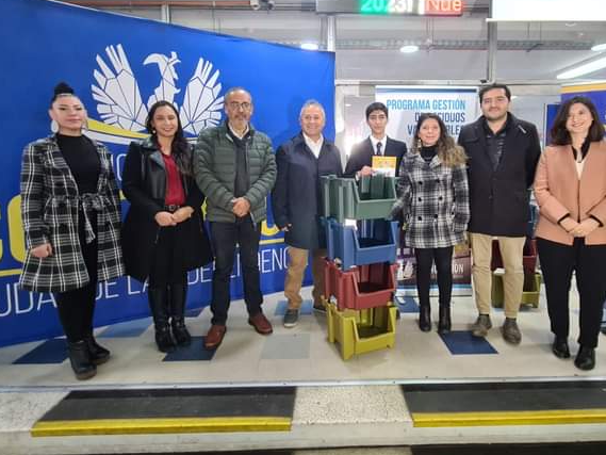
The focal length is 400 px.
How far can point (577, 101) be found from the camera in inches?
82.8

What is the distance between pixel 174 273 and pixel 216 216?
1.37 ft

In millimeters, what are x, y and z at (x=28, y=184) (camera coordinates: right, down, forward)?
(-1361, -213, 2017)

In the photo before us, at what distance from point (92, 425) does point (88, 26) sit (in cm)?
240

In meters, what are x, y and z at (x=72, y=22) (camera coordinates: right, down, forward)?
(-1.49, -1.33, 2.60)

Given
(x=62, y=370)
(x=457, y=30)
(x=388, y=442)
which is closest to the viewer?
(x=388, y=442)

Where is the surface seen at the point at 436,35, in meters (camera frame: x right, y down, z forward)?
(2.47, -3.55, 7.29)

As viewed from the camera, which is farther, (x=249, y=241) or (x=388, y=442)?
(x=249, y=241)

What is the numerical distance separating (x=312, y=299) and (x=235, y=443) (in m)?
1.71

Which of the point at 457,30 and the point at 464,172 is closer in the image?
the point at 464,172

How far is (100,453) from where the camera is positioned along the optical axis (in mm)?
1868

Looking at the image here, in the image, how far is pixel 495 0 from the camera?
12.1ft

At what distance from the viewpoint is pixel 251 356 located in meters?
2.46

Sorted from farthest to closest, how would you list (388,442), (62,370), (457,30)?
(457,30), (62,370), (388,442)

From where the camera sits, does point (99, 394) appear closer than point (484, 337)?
Yes

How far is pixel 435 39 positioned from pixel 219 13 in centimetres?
395

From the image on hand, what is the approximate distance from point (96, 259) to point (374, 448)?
1727 mm

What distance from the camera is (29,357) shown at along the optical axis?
2.51m

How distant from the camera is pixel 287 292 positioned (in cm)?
296

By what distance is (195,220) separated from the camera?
247 centimetres

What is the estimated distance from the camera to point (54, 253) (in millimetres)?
2072

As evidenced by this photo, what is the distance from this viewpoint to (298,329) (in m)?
2.85

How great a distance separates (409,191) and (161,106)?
1.61 meters
